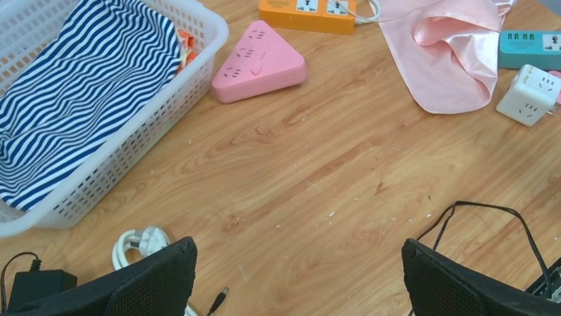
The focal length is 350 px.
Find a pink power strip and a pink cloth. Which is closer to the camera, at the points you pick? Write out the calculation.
Pink power strip: pixel (263, 68), depth: about 48.8 cm
Pink cloth: pixel (441, 39), depth: about 54.7 cm
Depths: 48.8 < 54.7
Closer: pink power strip
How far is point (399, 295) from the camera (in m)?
0.40
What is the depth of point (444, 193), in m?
0.46
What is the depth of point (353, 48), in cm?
56.6
